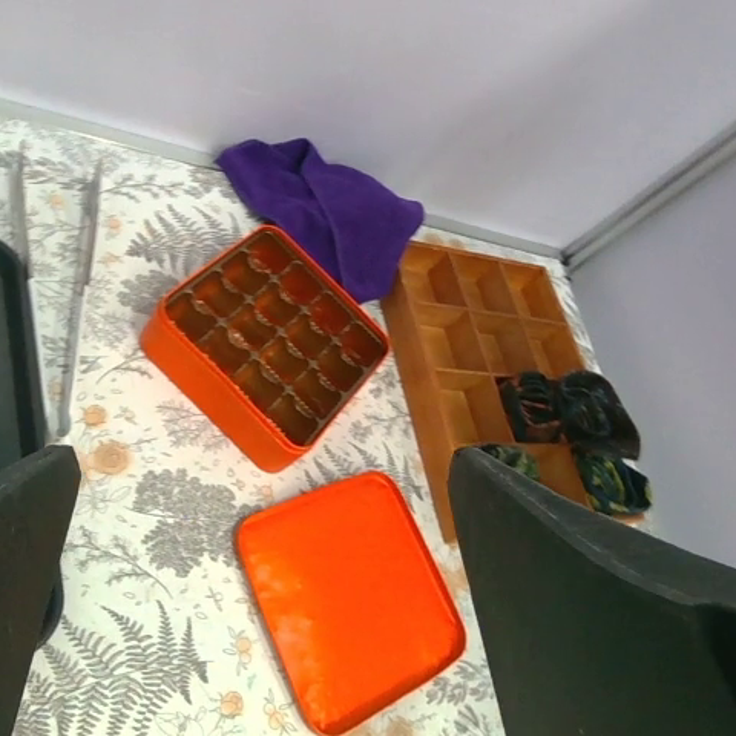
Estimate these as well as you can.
- Which has the lower depth value, the orange compartment box at 262,341 or the tray at 479,330?
= orange compartment box
- how wide is the orange compartment box at 262,341, more than 10 centimetres? True or false?
= True.
